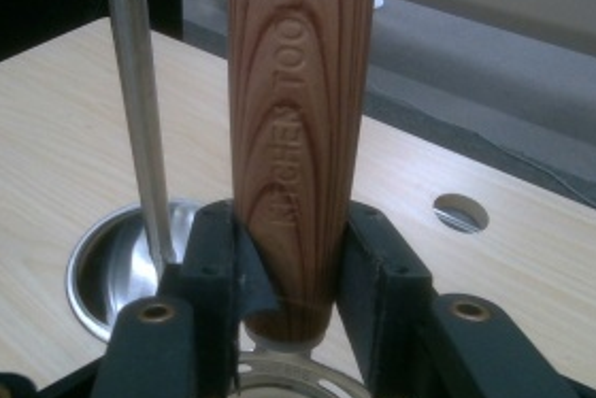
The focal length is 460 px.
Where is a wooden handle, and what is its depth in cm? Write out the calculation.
Location: (301, 120)
Opposite edges: (233, 146), (356, 146)
Size in pixels = 356 - 233 = 123 px
True size ≈ 2.3 cm
Distance = focal length · true size / size in pixels = 460 · 2.3 / 123 = 8.6 cm
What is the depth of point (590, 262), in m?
0.377
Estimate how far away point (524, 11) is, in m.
1.174
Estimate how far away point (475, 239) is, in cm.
39.1
